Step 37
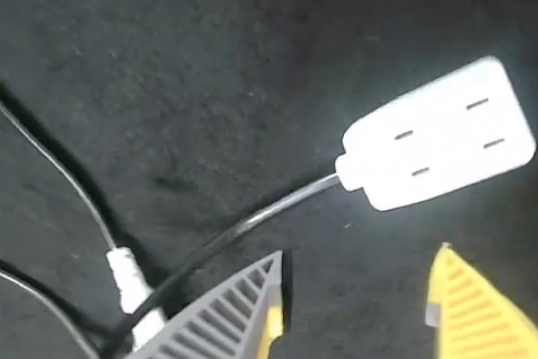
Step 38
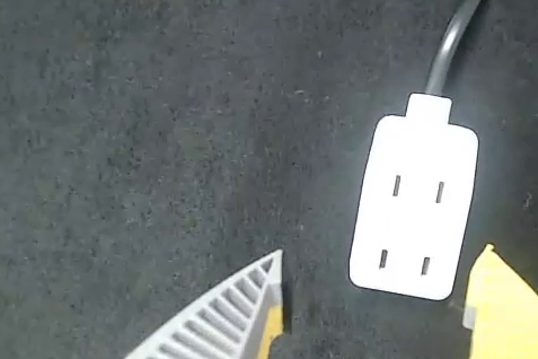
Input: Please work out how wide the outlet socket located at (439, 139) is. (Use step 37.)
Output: 3.1 centimetres
